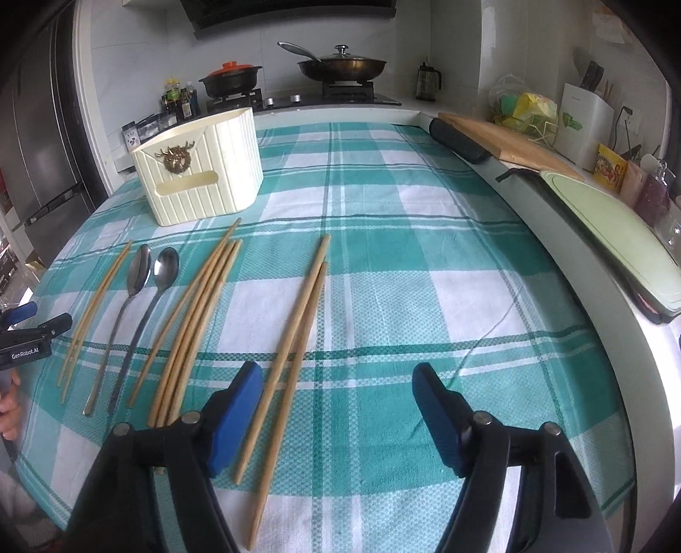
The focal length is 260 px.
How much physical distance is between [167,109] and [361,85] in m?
0.868

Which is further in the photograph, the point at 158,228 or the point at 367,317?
the point at 158,228

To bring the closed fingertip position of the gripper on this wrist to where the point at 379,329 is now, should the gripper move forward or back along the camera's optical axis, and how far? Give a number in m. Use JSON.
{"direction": "forward", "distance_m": 0.064}

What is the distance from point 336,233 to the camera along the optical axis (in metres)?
0.276

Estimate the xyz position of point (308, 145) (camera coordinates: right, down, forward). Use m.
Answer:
(-0.059, -0.323, 0.500)

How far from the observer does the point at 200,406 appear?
0.503 feet

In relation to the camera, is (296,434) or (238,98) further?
(238,98)

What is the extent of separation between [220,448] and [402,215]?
0.973 ft

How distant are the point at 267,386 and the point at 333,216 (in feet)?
0.683

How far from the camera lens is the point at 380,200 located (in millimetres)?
320

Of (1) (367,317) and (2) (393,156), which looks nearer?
(1) (367,317)

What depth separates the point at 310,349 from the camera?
18.6 cm

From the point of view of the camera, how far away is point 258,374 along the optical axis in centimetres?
10.8

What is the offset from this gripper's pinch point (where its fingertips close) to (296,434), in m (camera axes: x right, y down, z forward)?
(-0.026, 0.050, 0.015)

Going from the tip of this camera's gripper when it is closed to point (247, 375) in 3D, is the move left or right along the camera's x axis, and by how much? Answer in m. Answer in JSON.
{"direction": "left", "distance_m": 0.037}

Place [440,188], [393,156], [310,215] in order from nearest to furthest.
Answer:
1. [310,215]
2. [440,188]
3. [393,156]

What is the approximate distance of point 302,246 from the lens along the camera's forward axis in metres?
0.264

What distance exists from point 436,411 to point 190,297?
226 mm

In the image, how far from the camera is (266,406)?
0.154 metres

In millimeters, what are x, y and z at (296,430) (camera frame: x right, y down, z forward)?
(-25, 84, 145)

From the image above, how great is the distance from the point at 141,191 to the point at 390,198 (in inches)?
21.40

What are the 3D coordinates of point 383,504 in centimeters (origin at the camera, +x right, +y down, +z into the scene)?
(2.7, 11.9, 11.1)

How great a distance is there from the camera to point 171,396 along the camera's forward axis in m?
0.154

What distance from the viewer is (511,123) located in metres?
0.514

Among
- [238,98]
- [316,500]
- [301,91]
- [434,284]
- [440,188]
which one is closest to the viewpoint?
[316,500]

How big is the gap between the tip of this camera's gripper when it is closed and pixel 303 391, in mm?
49

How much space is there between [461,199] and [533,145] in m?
0.297
